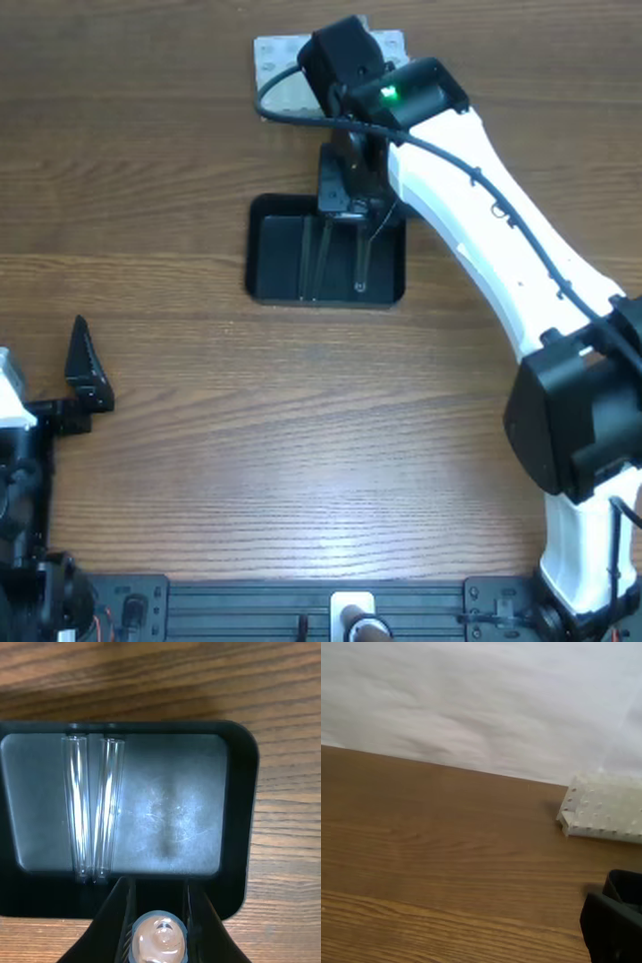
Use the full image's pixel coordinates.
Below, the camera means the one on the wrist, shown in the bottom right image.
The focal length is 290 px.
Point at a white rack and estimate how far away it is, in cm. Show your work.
Position in the image: (623, 809)
Edge pixels: (622, 840), (629, 778)
Size in the image = sqrt((629 - 622)^2 + (840 - 778)^2) = 62 px
True size: about 10.0 cm
Depth = focal length * true size / size in the image = 290 * 10.0 / 62 = 46.8 cm
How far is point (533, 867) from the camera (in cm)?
38.5
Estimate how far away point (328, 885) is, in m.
0.31
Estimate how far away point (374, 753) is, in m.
0.63
